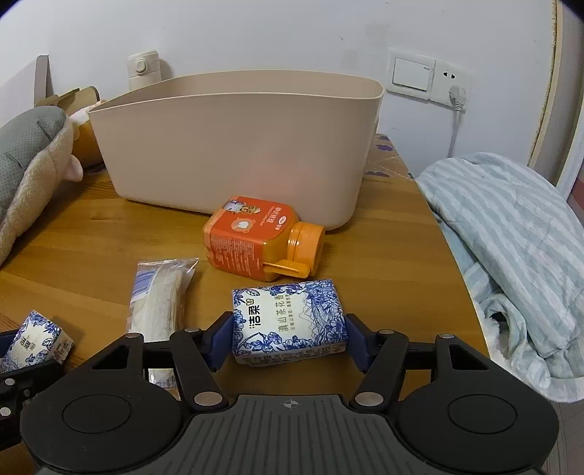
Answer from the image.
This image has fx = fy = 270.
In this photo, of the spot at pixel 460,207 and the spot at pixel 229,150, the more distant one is the spot at pixel 460,207.
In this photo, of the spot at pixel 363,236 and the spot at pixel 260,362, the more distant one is the spot at pixel 363,236.
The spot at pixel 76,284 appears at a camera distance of 0.19 m.
